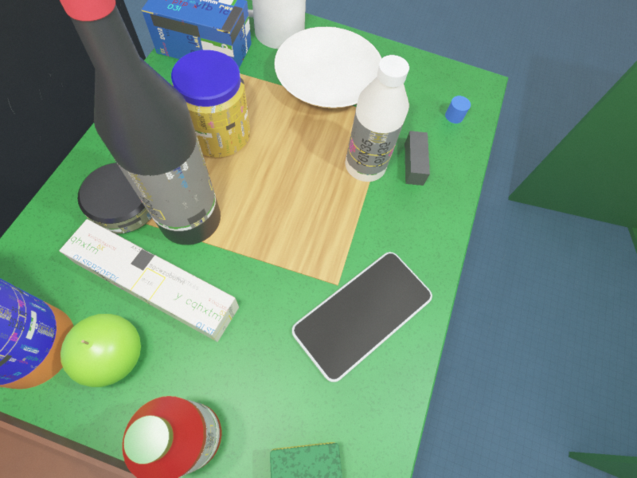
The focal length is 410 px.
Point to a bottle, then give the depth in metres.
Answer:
(378,120), 0.446 metres

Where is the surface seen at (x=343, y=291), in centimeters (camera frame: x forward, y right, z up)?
(47.8, 2.9, -6.2)

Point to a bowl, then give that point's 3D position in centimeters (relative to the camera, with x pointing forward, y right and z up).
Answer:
(326, 66), at (63.2, 1.3, 26.6)

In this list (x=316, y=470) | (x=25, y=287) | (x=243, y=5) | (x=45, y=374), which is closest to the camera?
(x=316, y=470)

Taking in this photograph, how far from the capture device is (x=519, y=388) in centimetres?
114.7

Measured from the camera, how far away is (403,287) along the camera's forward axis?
48.5 cm

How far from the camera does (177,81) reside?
1.513ft

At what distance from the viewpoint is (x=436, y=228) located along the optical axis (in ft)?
1.743

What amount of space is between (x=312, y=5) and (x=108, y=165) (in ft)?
5.182

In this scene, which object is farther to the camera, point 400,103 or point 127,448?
point 400,103

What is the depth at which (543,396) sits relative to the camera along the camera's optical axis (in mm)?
1142

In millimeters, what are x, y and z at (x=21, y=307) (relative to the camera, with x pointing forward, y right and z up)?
(357, -259, -60)

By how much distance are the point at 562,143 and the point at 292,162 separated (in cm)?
92.3

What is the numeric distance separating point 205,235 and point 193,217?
0.052 meters

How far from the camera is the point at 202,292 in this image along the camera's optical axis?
0.435 m

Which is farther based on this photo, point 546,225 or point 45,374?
point 546,225

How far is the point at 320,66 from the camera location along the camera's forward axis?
63.1 cm

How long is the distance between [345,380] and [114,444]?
0.240m

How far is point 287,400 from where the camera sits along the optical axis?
1.419 feet

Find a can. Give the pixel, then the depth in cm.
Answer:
[111,201], 47.6 cm
